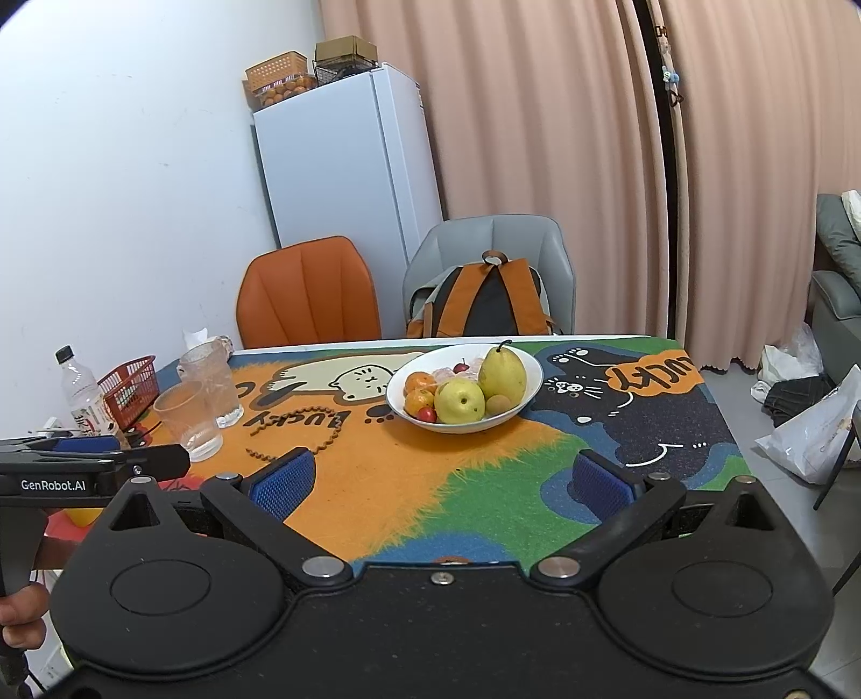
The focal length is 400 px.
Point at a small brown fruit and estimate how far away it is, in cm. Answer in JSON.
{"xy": [495, 404], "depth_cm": 45.9}
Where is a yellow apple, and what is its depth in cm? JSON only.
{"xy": [459, 403], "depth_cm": 44.5}
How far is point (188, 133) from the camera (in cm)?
92.3
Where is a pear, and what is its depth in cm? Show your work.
Position in the image: (502, 372)
Edges: (479, 370), (527, 380)
Apparent span = sqrt((527 - 479)**2 + (380 - 370)**2) = 49 px
Physical span ~ 5.9 cm
Distance = focal length * physical span / apparent span = 400 * 5.9 / 49 = 48.2 cm
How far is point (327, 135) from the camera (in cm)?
117.3
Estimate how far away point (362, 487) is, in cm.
42.5
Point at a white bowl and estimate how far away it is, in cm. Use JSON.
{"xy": [532, 370], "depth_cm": 52.5}
